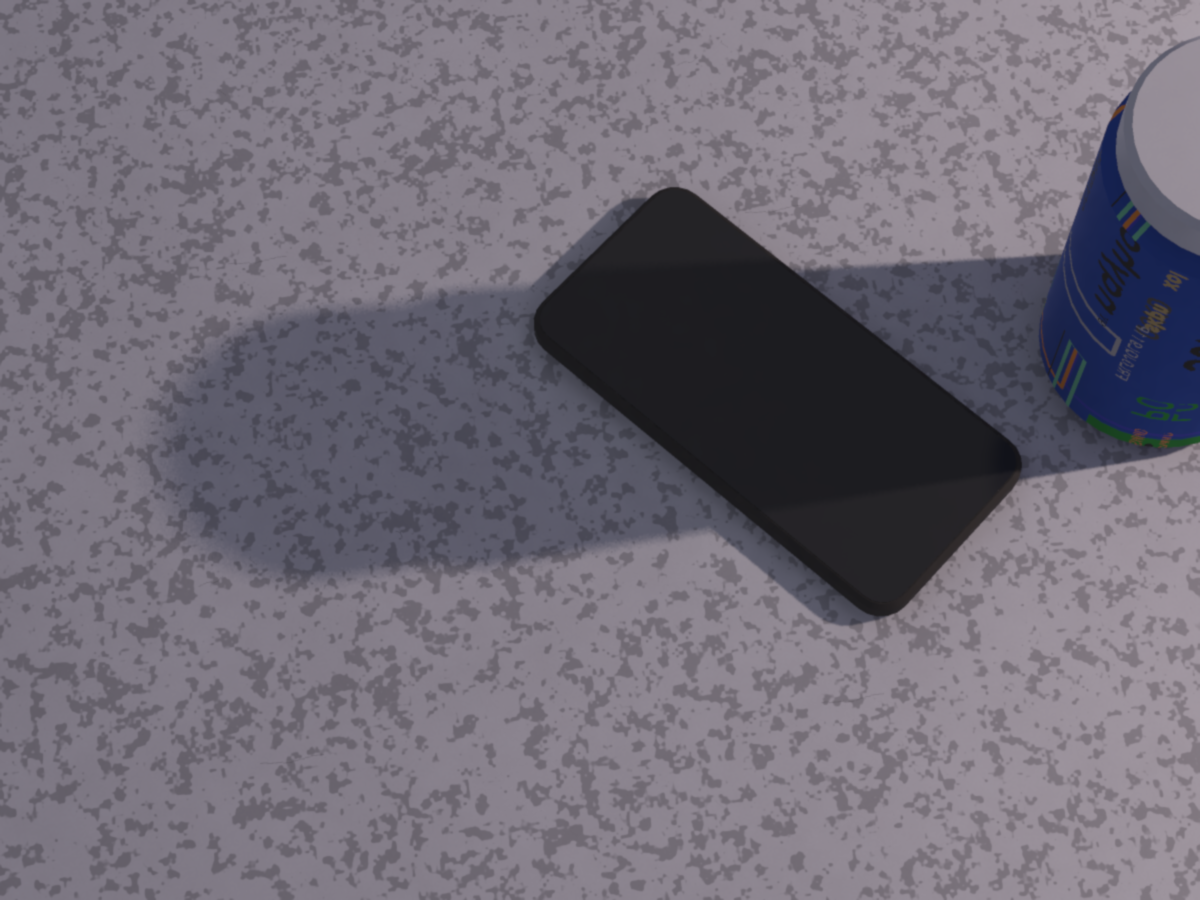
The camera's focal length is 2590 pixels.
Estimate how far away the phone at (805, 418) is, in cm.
81.5
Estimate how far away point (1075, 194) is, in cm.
82.8
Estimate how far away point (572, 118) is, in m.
0.84
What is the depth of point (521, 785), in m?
0.75
